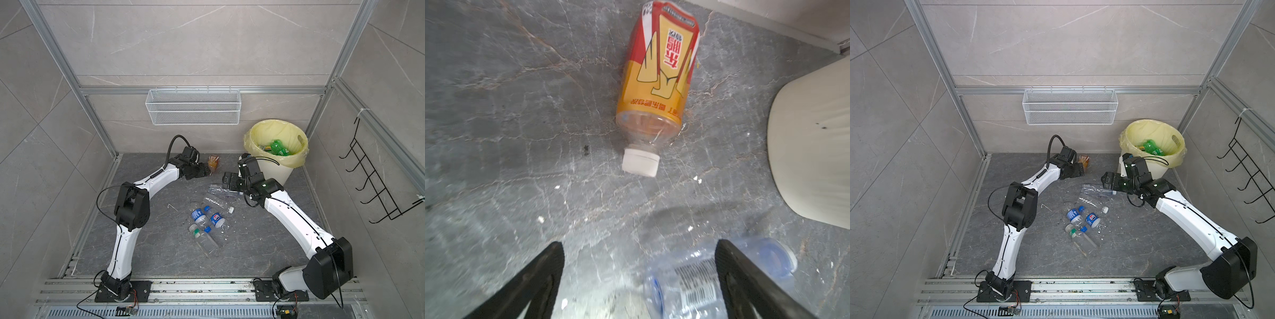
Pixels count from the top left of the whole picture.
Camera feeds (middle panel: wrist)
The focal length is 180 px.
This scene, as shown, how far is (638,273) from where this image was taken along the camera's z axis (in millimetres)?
182

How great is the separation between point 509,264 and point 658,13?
218mm

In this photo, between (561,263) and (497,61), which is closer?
(561,263)

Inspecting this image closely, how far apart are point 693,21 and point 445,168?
0.219m

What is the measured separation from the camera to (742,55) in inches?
9.89

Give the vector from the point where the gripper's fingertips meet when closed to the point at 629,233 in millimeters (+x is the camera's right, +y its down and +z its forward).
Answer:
(-9, 22, 83)

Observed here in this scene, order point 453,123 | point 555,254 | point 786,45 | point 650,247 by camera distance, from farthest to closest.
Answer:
point 786,45, point 650,247, point 453,123, point 555,254

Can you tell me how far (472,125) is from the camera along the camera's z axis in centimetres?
13.6

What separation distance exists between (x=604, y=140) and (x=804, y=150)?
0.810ft

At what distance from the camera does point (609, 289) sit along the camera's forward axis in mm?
171

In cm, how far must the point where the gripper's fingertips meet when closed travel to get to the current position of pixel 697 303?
8.7

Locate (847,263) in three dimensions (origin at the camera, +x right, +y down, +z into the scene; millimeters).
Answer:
(396, 184, 338)

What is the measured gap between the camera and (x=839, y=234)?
33.3cm

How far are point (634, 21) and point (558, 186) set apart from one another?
17.8 cm

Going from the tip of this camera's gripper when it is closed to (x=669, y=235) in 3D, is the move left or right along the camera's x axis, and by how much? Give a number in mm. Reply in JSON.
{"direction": "right", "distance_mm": 34}

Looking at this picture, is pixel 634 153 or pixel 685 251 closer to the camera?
pixel 634 153

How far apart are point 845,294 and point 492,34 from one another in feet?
2.038

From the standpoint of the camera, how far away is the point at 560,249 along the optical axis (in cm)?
9.3

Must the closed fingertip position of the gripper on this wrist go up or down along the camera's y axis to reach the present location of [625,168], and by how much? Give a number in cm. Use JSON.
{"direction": "up", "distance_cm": 4.0}

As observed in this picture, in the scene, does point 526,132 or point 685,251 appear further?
point 685,251

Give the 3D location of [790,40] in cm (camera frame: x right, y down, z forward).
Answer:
(27.1, -19.6, 30.0)

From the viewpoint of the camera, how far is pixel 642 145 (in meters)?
0.144

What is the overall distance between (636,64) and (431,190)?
0.169 meters

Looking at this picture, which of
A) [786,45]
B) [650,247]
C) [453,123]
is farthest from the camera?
[786,45]

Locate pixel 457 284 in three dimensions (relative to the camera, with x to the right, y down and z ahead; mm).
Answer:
(-126, 82, 132)

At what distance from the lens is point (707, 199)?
0.217 metres

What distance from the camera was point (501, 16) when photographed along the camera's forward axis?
0.144 meters
